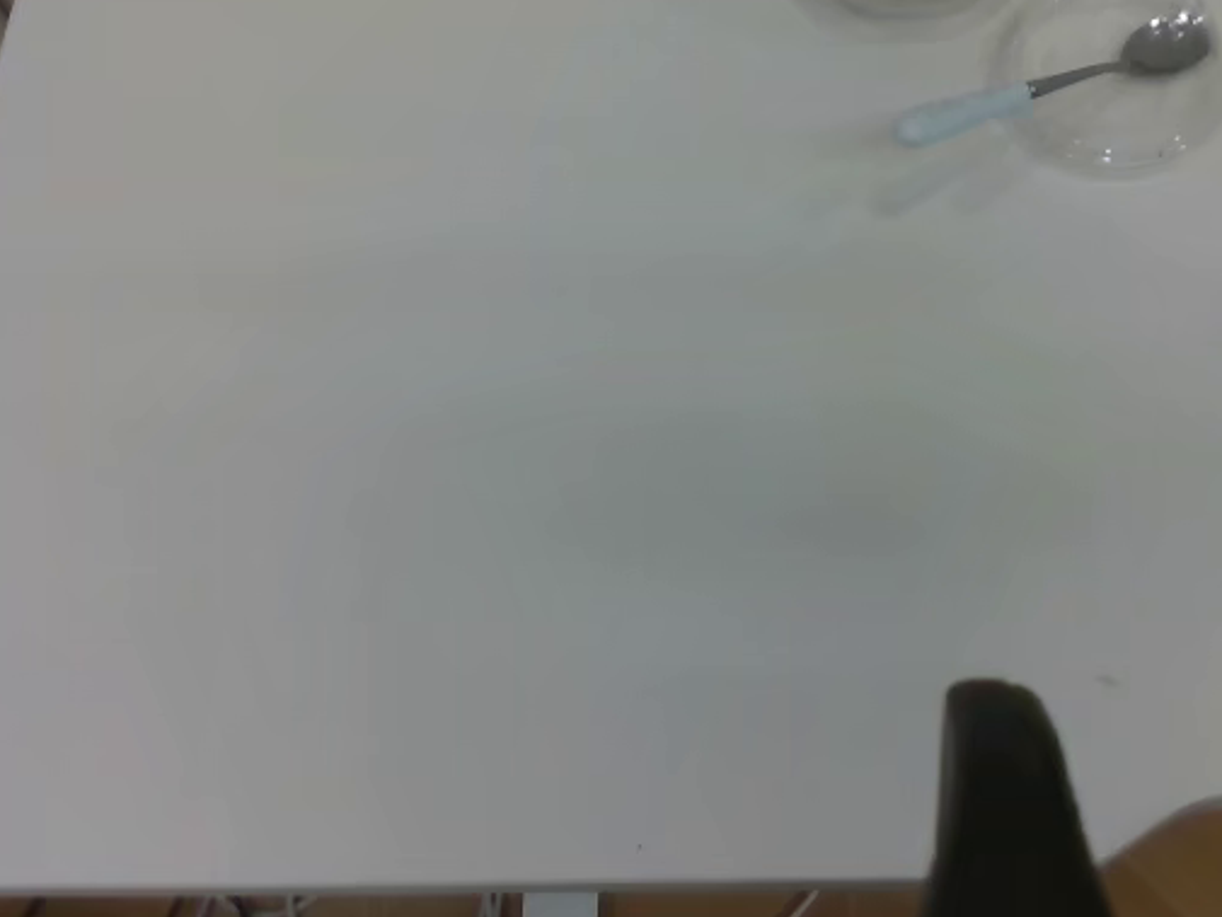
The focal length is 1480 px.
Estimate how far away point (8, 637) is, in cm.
50.0
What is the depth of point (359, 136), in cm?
58.1
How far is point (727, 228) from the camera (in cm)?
55.6
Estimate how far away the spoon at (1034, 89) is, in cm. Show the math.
Physical span ≈ 12.9 cm
Opposite edges: (899, 134), (1209, 31)
Span in the image = √((1209 - 899)² + (134 - 31)²) = 327 px
Distance = focal length · physical span / span in the image = 1480 · 12.9 / 327 = 58.4 cm
